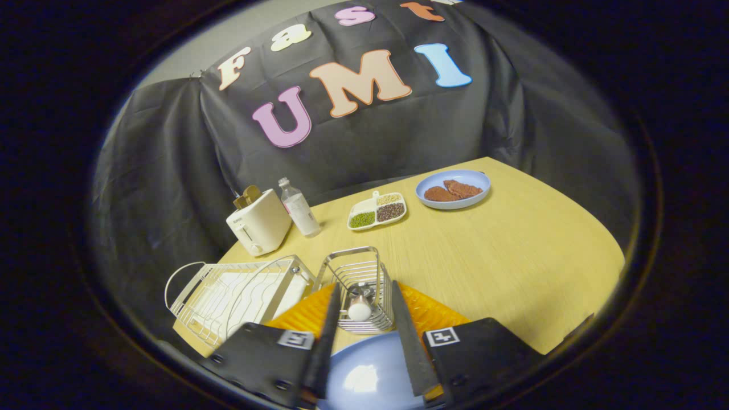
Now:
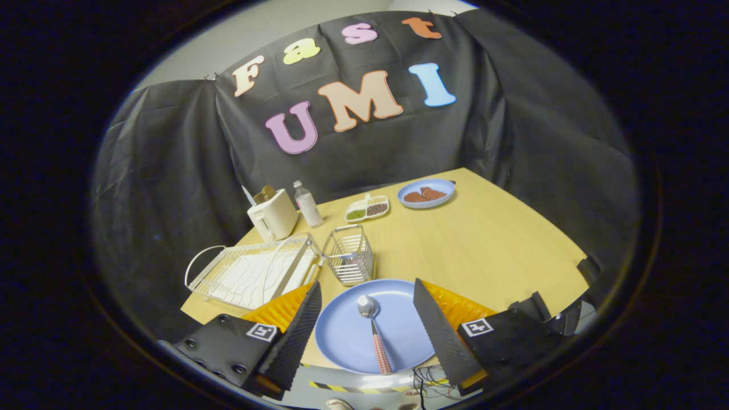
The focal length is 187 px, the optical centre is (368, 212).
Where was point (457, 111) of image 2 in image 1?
[474, 93]
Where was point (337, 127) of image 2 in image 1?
[334, 113]
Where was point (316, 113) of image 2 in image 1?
[308, 98]
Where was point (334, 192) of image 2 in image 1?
[333, 190]
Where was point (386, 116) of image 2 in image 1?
[393, 98]
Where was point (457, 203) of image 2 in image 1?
[496, 201]
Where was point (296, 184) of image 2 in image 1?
[282, 183]
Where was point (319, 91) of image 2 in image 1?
[311, 73]
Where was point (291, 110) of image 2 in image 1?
[280, 98]
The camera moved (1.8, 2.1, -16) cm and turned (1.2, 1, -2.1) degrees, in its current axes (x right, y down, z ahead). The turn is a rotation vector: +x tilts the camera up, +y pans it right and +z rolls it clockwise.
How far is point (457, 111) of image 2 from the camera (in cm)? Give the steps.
Same point in image 1: (474, 93)
Lens distortion: too large to triangulate
Depth ≈ 66.5 cm
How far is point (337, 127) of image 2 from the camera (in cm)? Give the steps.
Same point in image 1: (334, 113)
Lens distortion: too large to triangulate
Depth ≈ 82.5 cm
